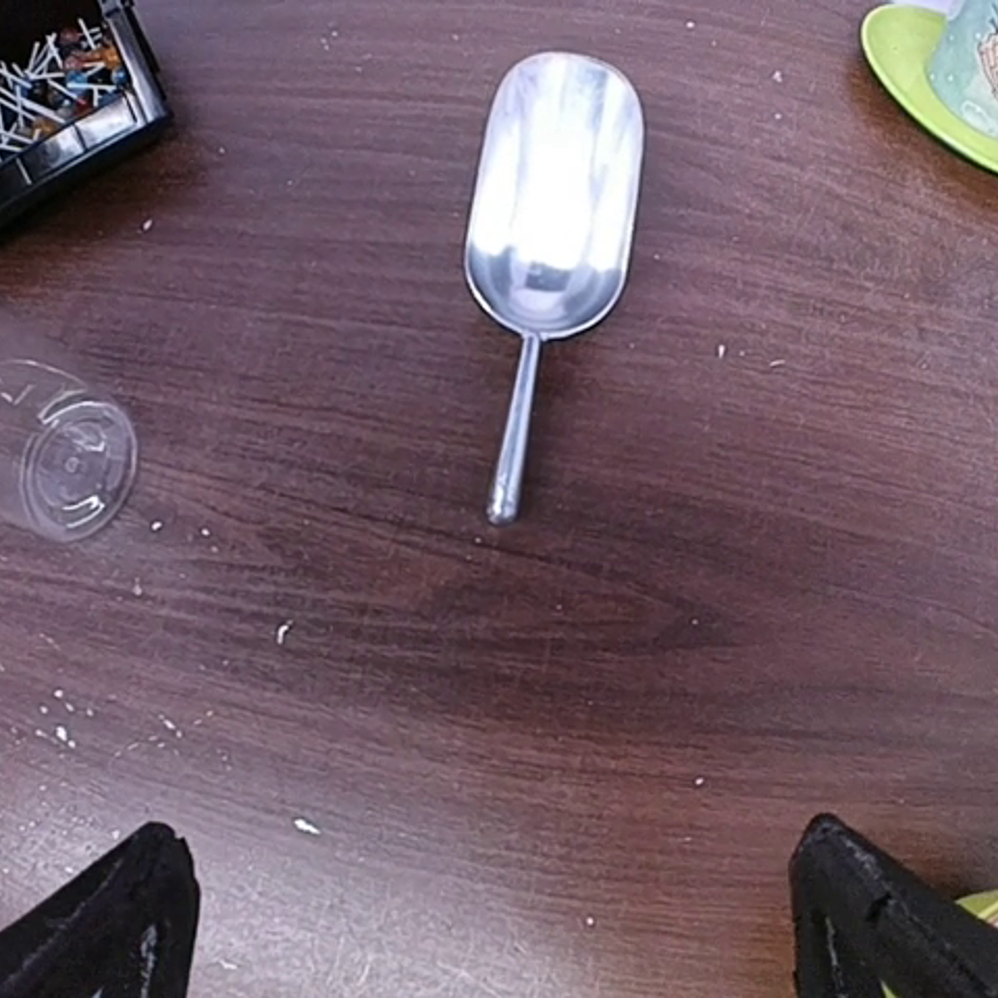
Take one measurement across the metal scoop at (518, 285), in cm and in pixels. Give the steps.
Actual size ≈ 5.4 cm
Endpoints: (464, 278), (619, 300)
Size in the image = √((619 − 464)² + (300 − 278)²) = 157 px
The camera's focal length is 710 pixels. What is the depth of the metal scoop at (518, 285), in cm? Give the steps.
Depth = focal length × actual size ÷ size in the image = 710 × 5.4 ÷ 157 = 24.4 cm
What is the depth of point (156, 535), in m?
0.250
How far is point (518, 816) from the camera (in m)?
0.217
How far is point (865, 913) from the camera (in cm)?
6.8
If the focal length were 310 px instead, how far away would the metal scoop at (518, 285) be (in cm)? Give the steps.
Depth = focal length × actual size ÷ size in the image = 310 × 5.4 ÷ 157 = 10.7 cm
